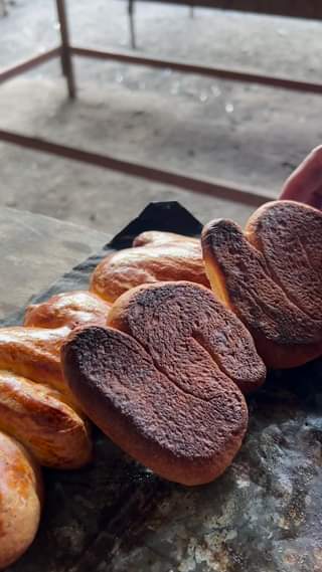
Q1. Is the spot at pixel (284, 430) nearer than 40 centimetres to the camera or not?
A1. No

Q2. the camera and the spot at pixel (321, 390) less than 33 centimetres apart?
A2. No

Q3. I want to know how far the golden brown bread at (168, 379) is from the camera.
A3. Roughly 64.2 centimetres

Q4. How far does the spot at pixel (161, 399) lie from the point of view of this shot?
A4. Roughly 63.1 centimetres

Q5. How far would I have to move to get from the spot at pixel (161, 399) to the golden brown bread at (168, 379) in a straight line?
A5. Roughly 1.7 centimetres

